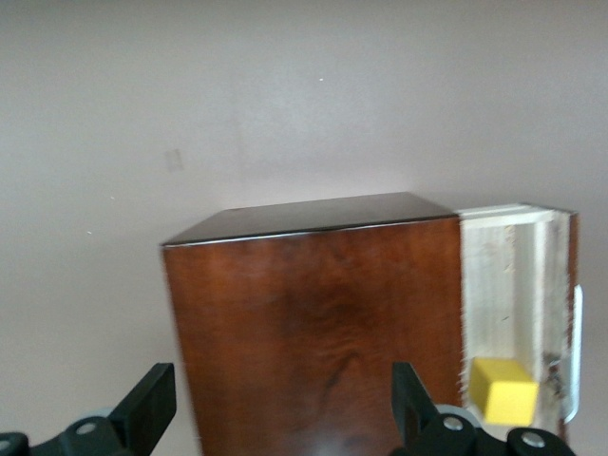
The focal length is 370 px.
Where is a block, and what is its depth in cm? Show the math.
Pixel: (503, 389)
Endpoints: (500, 423), (506, 359)
Size in the image = √((506 - 500)² + (423 - 359)²) = 64 px
True size ≈ 6.7 cm
Depth = focal length · true size / size in the image = 370 · 6.7 / 64 = 38.7 cm
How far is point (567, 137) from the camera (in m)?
0.482
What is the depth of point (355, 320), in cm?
32.2
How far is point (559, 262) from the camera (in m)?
0.345
